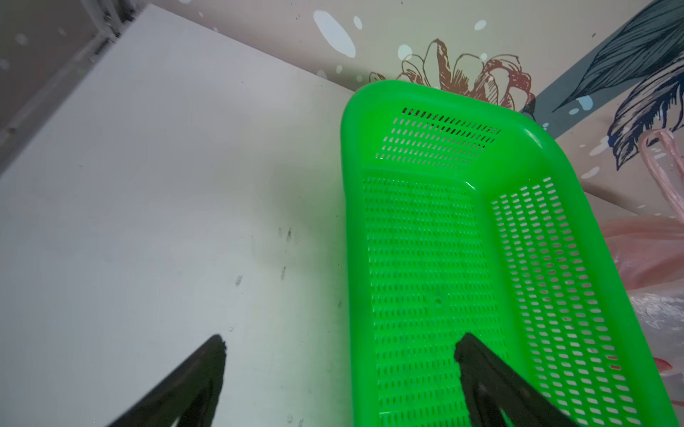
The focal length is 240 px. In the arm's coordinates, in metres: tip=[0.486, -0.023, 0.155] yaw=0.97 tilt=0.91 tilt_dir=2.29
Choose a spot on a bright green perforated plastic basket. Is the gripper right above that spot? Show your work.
Bright green perforated plastic basket: at (478, 251)
Where the gripper would land: (289, 331)
Error right in the image ~ 0.234 m
Error up in the image ~ 0.083 m
Image right, in the arm's axes = (cos(yaw), sin(yaw)) = (cos(0.97), sin(0.97)) = (0.565, 0.825)
Image up, in the arm's axes = (-sin(yaw), cos(yaw)) = (-0.825, 0.565)
Move = error right * image right + error up * image up = 0.234 * (0.565, 0.825) + 0.083 * (-0.825, 0.565) = (0.064, 0.240) m
Goal = tip + move = (0.486, -0.023) + (0.064, 0.240) = (0.550, 0.217) m
Distance to move = sqrt(0.064**2 + 0.240**2) = 0.248 m
Lined up (within 0.02 m)? 0.248 >= 0.02, so no
